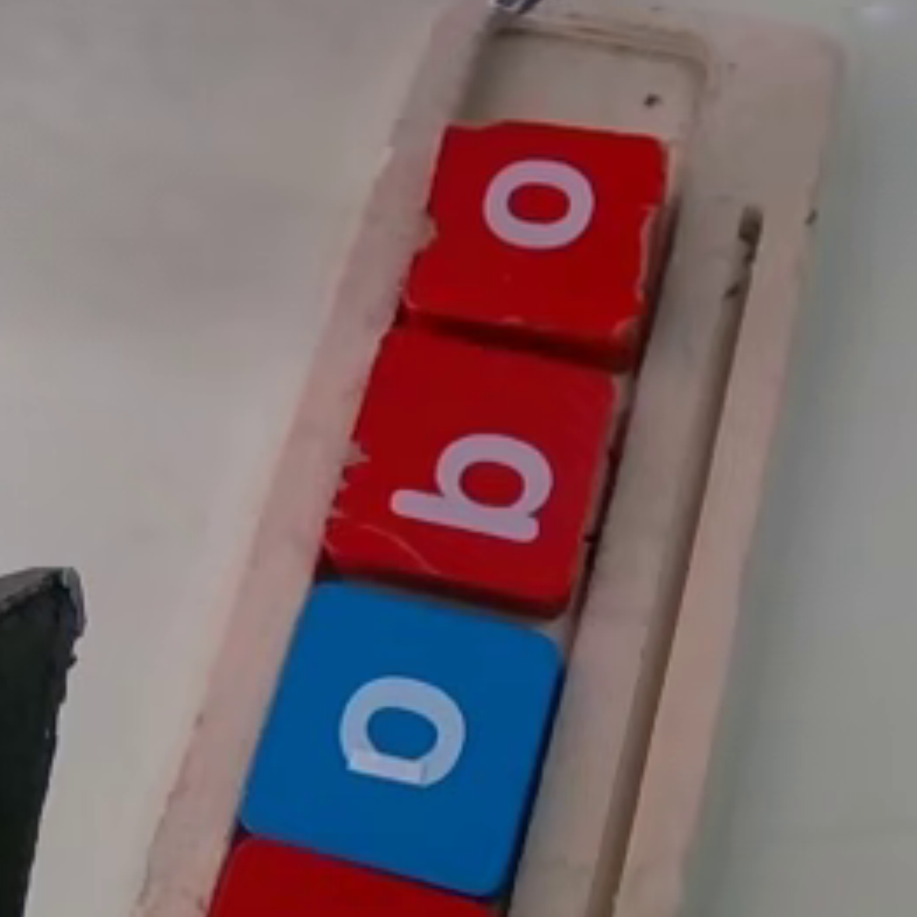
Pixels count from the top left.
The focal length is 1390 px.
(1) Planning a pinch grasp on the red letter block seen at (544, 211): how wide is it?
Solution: Roughly 3.0 cm.
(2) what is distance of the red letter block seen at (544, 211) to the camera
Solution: Somewhere near 18.0 cm.
